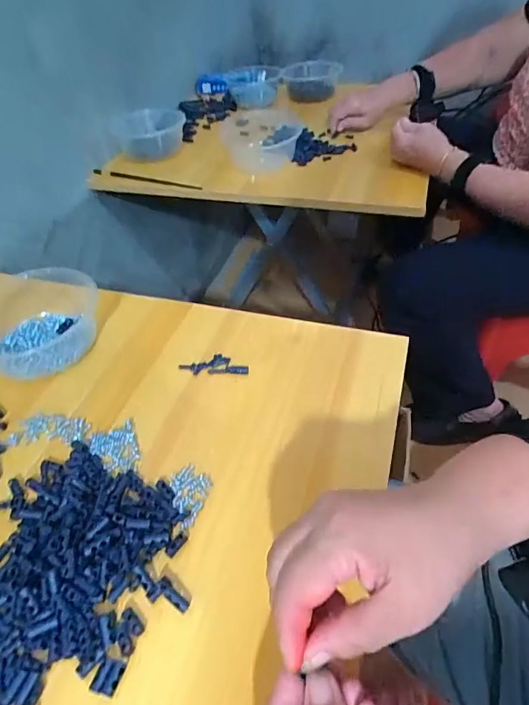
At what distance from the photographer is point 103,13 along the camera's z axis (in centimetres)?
93.1

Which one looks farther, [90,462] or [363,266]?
[363,266]

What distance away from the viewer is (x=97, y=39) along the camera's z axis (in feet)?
3.298

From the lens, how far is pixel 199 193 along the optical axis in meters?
0.716

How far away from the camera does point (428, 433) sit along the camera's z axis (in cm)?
89.7

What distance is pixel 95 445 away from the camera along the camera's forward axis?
1.266 ft

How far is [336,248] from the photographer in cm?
113.9

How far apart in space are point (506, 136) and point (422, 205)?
19.5 centimetres

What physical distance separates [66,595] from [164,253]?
2.951 ft

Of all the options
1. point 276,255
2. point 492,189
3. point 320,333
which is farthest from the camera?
point 276,255

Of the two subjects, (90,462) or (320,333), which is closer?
(90,462)

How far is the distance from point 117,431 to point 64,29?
1.008 meters

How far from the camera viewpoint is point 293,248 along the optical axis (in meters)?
1.150

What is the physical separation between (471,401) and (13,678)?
811 millimetres

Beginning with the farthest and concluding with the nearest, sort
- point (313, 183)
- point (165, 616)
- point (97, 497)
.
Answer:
point (313, 183), point (97, 497), point (165, 616)

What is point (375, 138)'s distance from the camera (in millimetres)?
807

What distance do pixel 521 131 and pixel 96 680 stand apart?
0.798 m

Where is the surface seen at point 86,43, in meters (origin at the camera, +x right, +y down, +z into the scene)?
(-0.408, -0.706, 1.019)

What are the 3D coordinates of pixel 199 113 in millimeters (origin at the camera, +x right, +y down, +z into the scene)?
(-128, -472, 880)

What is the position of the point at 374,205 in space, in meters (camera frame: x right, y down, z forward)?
(0.164, -0.220, 0.667)

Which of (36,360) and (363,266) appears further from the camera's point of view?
(363,266)

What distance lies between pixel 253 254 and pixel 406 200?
1.780ft

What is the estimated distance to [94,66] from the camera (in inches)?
42.79
